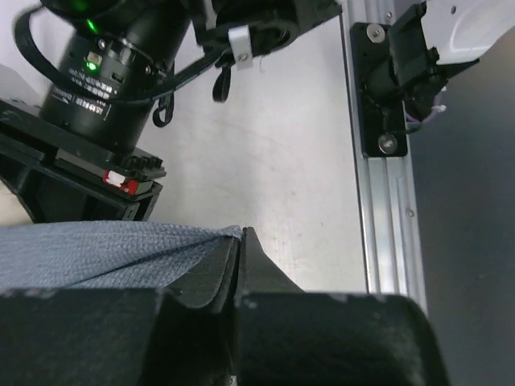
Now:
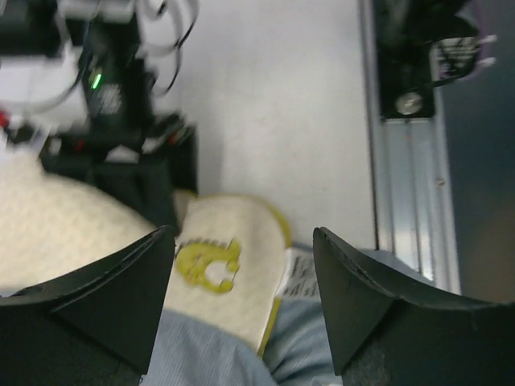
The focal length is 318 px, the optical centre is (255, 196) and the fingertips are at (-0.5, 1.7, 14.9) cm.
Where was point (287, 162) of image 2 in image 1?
[287, 198]
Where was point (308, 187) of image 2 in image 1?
[308, 224]
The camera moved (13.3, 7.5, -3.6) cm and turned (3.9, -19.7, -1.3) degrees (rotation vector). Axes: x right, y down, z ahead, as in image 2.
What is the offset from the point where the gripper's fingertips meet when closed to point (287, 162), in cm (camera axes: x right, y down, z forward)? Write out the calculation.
In image 1: (287, 198)
Lens distortion: small
Without the rotation = (287, 198) rotated by (-3.9, 19.7, 1.3) degrees = (406, 223)
Disparity in x = 406 - 287 = 119 px
Pixels from centre = 406 - 255 = 151 px
Depth = (focal length · move right - pixels from centre · move ahead) / disparity = (318 · 13.3 - 151 · (-3.6)) / 119 = (4229.4 - (-543.6)) / 119 = 4773 / 119 = 40.1 cm
Right of the camera = (x - centre x) · depth / focal length = (287 - 255) · 40.1 / 318 = 4.0 cm
Down from the camera = (y - centre y) · depth / focal length = (162 - 196) · 40.1 / 318 = -4.3 cm
Offset = (right, down, depth) - fingertips = (4.0, -4.3, 40.1) - (-0.5, 1.7, 14.9) = (4.5, -6.0, 25.2) cm
Between the fingers? no
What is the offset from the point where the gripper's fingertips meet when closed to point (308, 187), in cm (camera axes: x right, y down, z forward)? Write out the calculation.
In image 1: (308, 224)
Lens distortion: small
Without the rotation = (308, 224) rotated by (-3.9, 19.7, 1.3) degrees = (433, 254)
Disparity in x = 433 - 308 = 125 px
Pixels from centre = 433 - 255 = 178 px
Depth = (focal length · move right - pixels from centre · move ahead) / disparity = (318 · 13.3 - 178 · (-3.6)) / 125 = (4229.4 - (-640.8)) / 125 = 4870.2 / 125 = 39.0 cm
Right of the camera = (x - centre x) · depth / focal length = (308 - 255) · 39.0 / 318 = 6.5 cm
Down from the camera = (y - centre y) · depth / focal length = (187 - 196) · 39.0 / 318 = -1.1 cm
Offset = (right, down, depth) - fingertips = (6.5, -1.1, 39.0) - (-0.5, 1.7, 14.9) = (7.0, -2.8, 24.1) cm
Between the fingers? no
